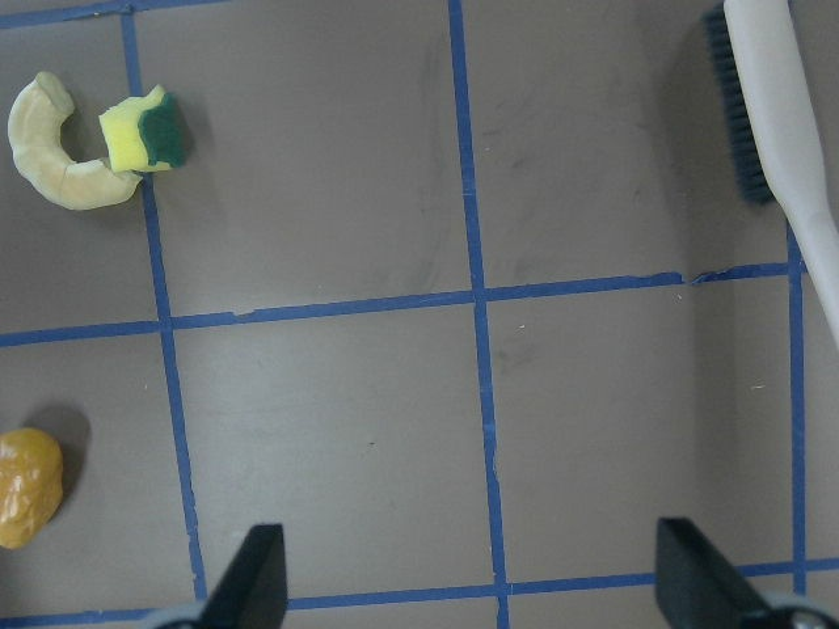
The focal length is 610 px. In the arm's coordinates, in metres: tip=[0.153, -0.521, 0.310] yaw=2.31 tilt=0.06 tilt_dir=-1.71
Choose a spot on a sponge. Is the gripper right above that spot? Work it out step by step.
Sponge: at (144, 127)
Spot straight below the gripper: (454, 369)
Offset right in the picture ≈ -0.206 m
Offset up in the picture ≈ 0.175 m
Picture right, in the arm's axes = (cos(yaw), sin(yaw)) = (cos(2.31), sin(2.31)) = (-0.674, 0.739)
Picture up, in the arm's axes = (-sin(yaw), cos(yaw)) = (-0.739, -0.674)
Move = offset right * picture right + offset up * picture up = -0.206 * (-0.674, 0.739) + 0.175 * (-0.739, -0.674) = (0.010, -0.270) m
New position = tip + move = (0.153, -0.521) + (0.010, -0.270) = (0.163, -0.791) m
Length of the move = sqrt(0.010^2 + (-0.270)^2) = 0.270 m
Lined up (within 0.02 m)? 0.270 >= 0.02, so no
